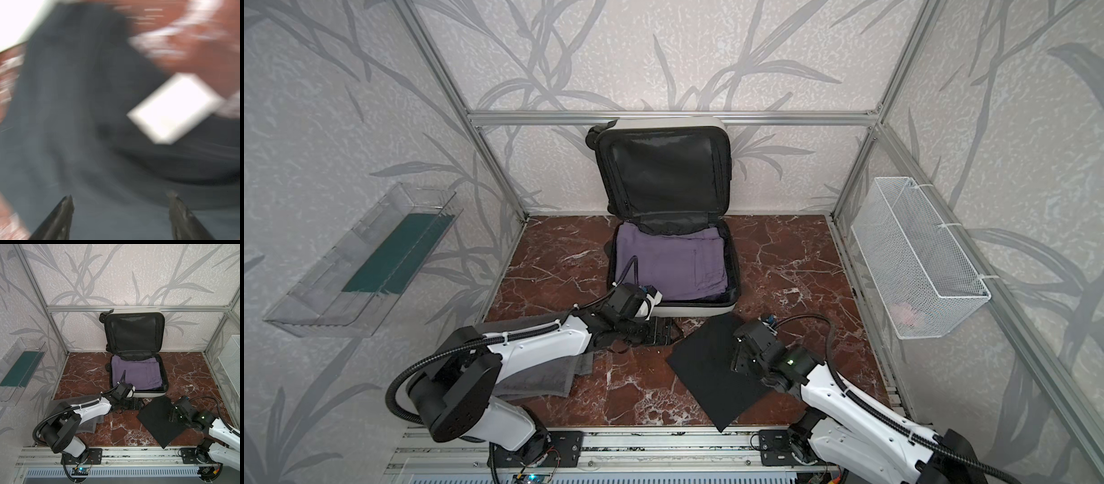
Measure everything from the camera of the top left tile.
Forward distance along the gripper's pointing direction, fingertips to the white tag @ (173,110)? Tell me briefly.
Answer: It's 4.0 centimetres.
For alignment with the white tag @ (173,110), how should the TCP move sideways and vertically in the tool frame? Tell me briefly.
Answer: I'd say 4.1 centimetres right and 4.0 centimetres up.
